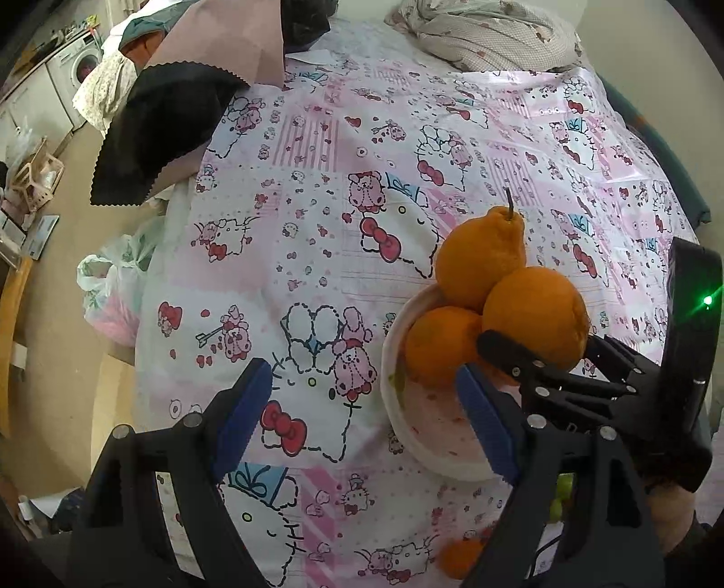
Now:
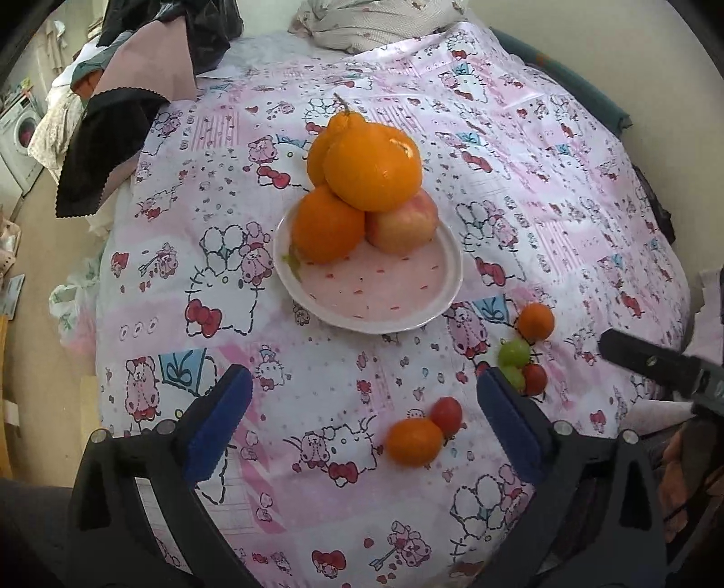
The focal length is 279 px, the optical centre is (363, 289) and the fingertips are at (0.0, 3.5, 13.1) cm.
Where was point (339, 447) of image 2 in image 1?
[402, 559]
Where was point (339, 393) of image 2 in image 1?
[415, 519]
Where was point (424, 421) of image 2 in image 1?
[475, 540]
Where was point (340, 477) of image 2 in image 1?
[394, 579]
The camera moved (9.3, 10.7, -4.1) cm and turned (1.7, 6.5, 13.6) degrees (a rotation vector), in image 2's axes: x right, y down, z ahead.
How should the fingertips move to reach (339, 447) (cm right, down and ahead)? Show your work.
Match in image 1: (402, 559)
Lens distortion: too large to triangulate
Depth by eye: about 19.9 cm
Right of the camera: about -2.0 cm
Down from the camera: about 12.7 cm
From the fingertips = (right, down, depth) - fingertips = (-2.0, 12.7, 19.9) - (0.0, 3.5, 13.1) = (-2.0, 9.2, 6.8) cm
Between the fingers? no
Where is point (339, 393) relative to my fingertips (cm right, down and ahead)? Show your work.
Match in image 1: (415, 519)
Lens distortion: too large to triangulate
Depth by eye: about 22.5 cm
Right of the camera: about -2.1 cm
Down from the camera: about 8.8 cm
From the fingertips = (right, down, depth) - fingertips = (-2.1, 8.8, 22.5) - (0.0, 3.5, 13.1) = (-2.1, 5.3, 9.4) cm
Between the fingers? no
